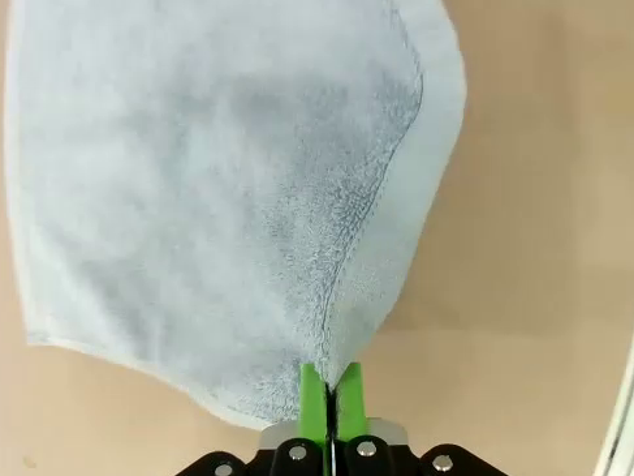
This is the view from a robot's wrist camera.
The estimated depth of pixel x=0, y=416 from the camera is 38.1 cm.
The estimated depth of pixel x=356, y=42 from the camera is 22.4 cm.
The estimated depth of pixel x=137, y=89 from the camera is 26.1 cm.
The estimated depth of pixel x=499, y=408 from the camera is 26.2 cm.
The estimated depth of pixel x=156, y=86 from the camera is 25.7 cm.
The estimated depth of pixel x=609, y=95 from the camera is 21.7 cm.
